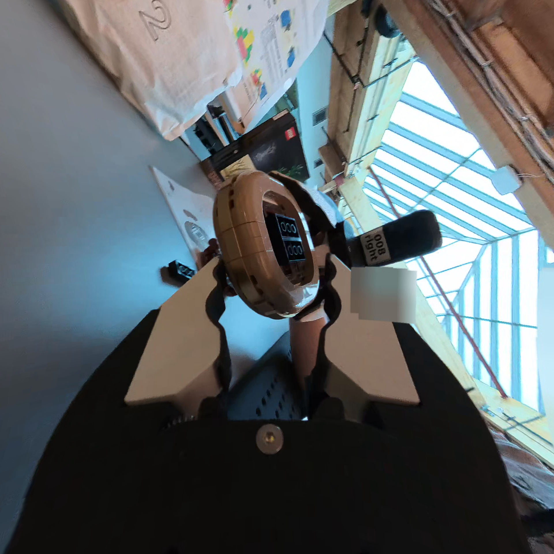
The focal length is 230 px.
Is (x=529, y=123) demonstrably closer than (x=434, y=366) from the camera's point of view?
No

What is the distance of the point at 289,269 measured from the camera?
0.515 feet

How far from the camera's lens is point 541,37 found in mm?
1978

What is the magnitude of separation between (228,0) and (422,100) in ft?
19.417

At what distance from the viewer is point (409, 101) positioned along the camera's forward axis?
4751 millimetres

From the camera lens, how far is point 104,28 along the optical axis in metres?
0.274

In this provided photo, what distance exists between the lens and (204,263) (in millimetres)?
310

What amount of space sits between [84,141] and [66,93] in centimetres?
5.3

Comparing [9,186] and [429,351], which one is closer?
[429,351]

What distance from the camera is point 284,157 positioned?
63.7 cm

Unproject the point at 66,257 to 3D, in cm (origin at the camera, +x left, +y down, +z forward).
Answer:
(12.2, -1.1, 13.5)

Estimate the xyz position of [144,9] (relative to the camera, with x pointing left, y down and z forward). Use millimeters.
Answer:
(164, -332, 288)

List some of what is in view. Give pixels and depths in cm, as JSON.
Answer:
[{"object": "paper bag", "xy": [150, 60], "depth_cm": 31.5}, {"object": "instruction sheet", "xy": [269, 45], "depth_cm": 48.2}, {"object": "dark lego box", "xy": [269, 144], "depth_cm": 59.3}]

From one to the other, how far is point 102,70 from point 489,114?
3.084 meters

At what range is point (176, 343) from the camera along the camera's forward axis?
0.253ft

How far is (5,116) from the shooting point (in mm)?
141

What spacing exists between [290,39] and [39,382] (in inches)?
27.79

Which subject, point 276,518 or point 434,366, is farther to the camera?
point 434,366
